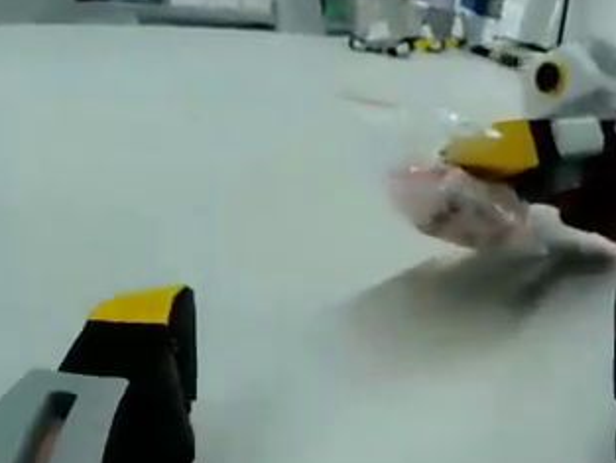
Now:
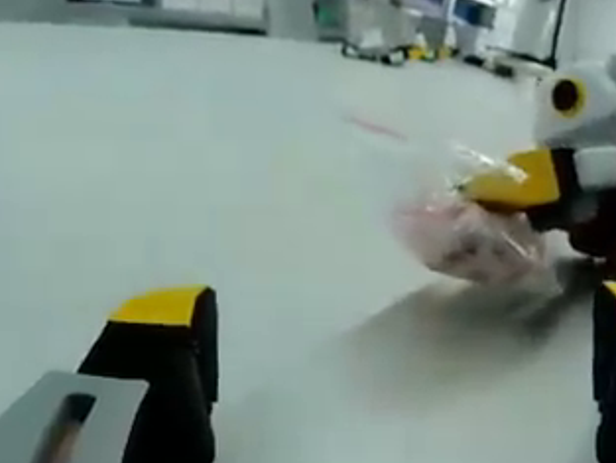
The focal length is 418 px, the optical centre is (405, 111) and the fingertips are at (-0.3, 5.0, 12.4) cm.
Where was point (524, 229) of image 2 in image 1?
[510, 198]
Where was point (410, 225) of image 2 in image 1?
[400, 188]
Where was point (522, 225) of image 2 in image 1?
[508, 195]
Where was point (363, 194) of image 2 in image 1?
[360, 176]
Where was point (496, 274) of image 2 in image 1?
[482, 235]
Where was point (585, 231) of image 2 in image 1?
[573, 204]
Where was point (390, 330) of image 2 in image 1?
[386, 302]
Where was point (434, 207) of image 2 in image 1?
[419, 167]
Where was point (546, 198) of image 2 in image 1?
[525, 164]
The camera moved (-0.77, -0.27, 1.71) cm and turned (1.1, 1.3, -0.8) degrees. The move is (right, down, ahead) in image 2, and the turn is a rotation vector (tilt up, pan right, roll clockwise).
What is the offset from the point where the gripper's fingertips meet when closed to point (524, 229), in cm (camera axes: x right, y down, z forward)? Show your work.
Match in image 1: (510, 198)
Lens distortion: too large to triangulate
Estimated depth: about 19.7 cm
Right of the camera: about 5.9 cm
Down from the camera: about 5.9 cm
From the fingertips = (right, down, depth) - fingertips = (5.9, 5.9, 19.7) - (-0.3, 5.0, 12.4) = (6.2, 0.9, 7.3) cm
Would the fingertips close on that exact spot? no
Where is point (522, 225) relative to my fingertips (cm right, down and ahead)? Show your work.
Match in image 1: (508, 195)
Lens distortion: too large to triangulate
Estimated depth: about 19.8 cm
Right of the camera: about 5.9 cm
Down from the camera: about 5.7 cm
From the fingertips = (right, down, depth) - fingertips = (5.9, 5.7, 19.8) - (-0.3, 5.0, 12.4) = (6.2, 0.7, 7.4) cm
Would the fingertips close on that exact spot? no
